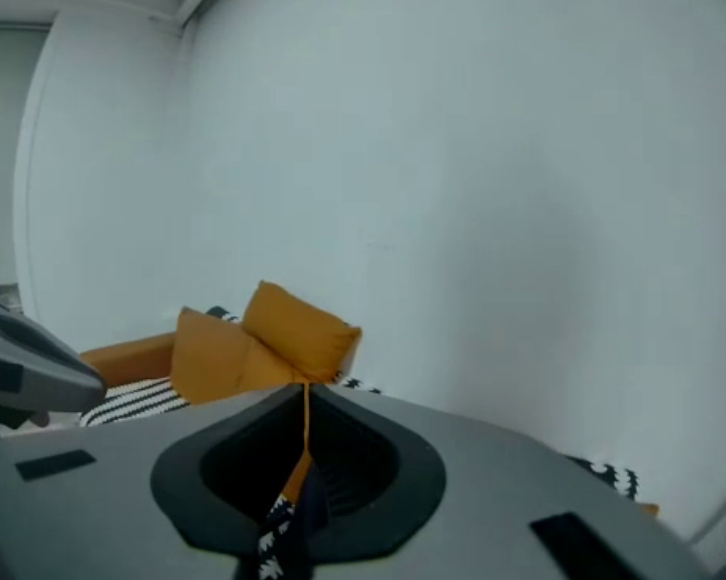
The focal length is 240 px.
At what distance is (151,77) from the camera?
795mm

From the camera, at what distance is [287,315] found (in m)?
0.617

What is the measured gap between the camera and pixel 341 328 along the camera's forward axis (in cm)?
59.4

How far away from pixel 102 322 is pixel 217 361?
1.234 meters

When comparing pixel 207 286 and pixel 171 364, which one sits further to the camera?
pixel 207 286

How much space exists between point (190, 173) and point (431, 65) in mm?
1255

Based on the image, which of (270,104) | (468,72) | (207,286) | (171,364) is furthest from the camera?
(207,286)

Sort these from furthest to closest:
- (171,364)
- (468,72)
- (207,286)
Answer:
(207,286) > (171,364) > (468,72)

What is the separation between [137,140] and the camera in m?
0.892

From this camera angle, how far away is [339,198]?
0.579 meters

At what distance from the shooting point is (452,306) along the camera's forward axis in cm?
49.6

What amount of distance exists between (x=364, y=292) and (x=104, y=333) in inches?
69.29

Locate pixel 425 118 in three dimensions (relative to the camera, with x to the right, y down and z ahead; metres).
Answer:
(0.152, -0.364, 0.440)

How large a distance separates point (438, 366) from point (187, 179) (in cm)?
145.8

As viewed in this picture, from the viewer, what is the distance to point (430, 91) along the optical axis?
0.419 meters

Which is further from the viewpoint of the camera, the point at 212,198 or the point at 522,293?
the point at 212,198

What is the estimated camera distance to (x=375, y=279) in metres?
0.571

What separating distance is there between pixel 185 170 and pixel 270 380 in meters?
1.284

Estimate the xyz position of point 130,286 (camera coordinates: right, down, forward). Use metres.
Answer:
(-1.519, 0.015, 1.103)

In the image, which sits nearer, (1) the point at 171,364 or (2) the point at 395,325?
(2) the point at 395,325

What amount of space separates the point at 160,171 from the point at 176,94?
56.4cm

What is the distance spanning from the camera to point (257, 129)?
2.235 ft

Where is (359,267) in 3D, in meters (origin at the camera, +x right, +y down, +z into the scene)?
(-0.007, -0.056, 0.586)
